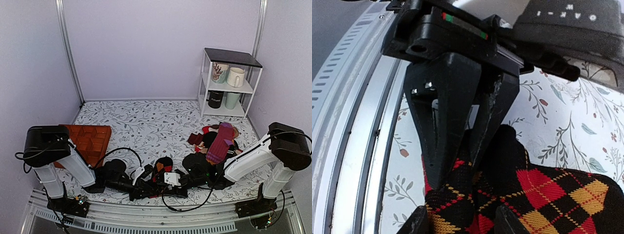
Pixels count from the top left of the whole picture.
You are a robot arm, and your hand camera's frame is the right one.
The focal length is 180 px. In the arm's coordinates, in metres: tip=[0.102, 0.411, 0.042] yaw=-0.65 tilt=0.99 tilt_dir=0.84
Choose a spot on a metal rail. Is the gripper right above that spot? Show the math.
Metal rail: pixel (350, 154)
Spot straight below the gripper: (462, 212)
Gap right in the image ≈ -0.093 m
Gap up in the image ≈ 0.043 m
Image right, in the arm's axes = (cos(yaw), sin(yaw)) = (cos(-0.65), sin(-0.65)) = (0.796, -0.605)
Image up, in the arm's axes = (-sin(yaw), cos(yaw)) = (0.605, 0.796)
Move = gap right × image right + gap up × image up = -0.093 × (0.796, -0.605) + 0.043 × (0.605, 0.796) = (-0.048, 0.090) m
Target = tip + move = (0.102, 0.411) + (-0.048, 0.090) = (0.054, 0.501) m
Length of the move = √((-0.048)² + 0.090²) = 0.102 m
Lined up (within 0.02 m)? 0.102 ≥ 0.02, so no
